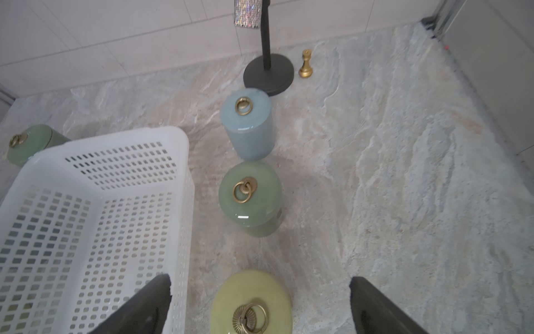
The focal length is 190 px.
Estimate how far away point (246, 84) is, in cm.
41.7
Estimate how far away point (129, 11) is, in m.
0.413
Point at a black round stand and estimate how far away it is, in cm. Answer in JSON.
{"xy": [273, 80], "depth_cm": 40.4}
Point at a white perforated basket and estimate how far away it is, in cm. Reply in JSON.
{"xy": [97, 206], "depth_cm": 35.2}
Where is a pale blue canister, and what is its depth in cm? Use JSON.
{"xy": [245, 110], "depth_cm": 27.3}
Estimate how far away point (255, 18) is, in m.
0.279
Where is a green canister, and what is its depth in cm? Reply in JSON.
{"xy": [251, 186], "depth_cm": 21.8}
